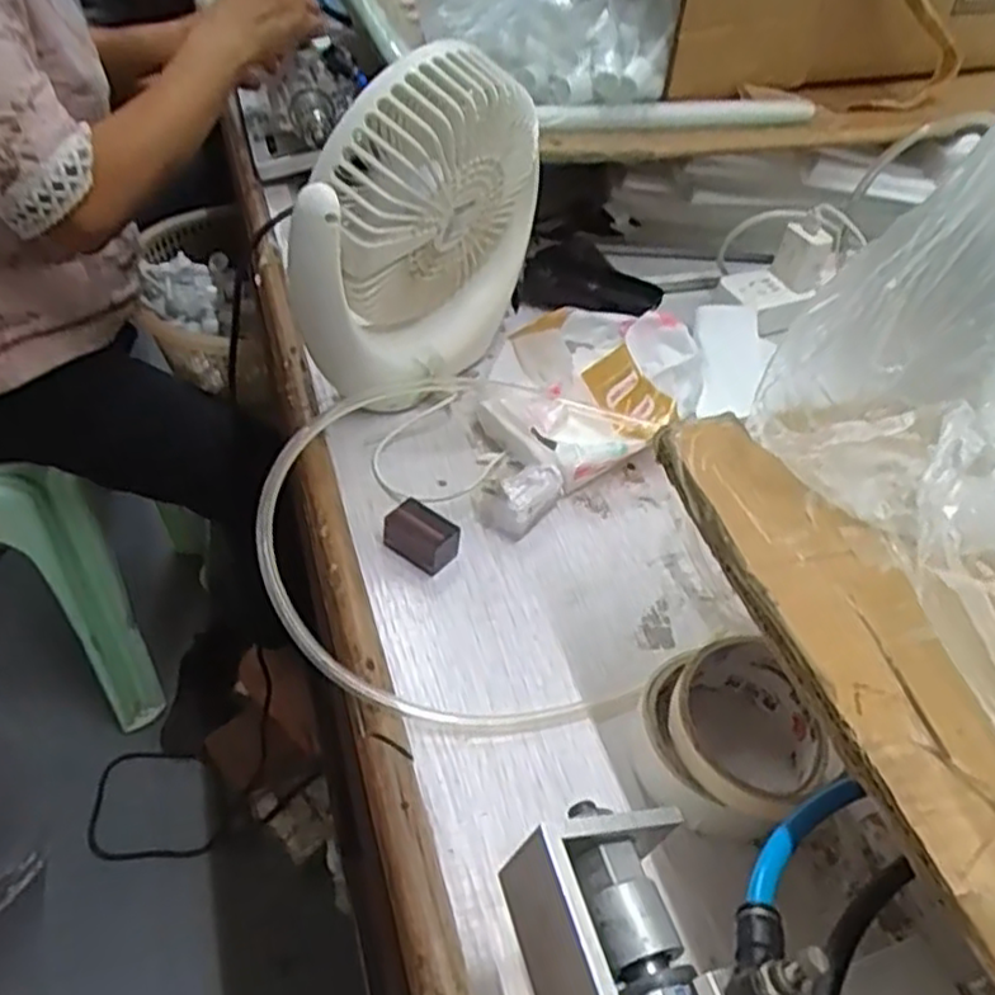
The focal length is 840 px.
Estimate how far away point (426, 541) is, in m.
0.469
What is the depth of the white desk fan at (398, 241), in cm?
52.7
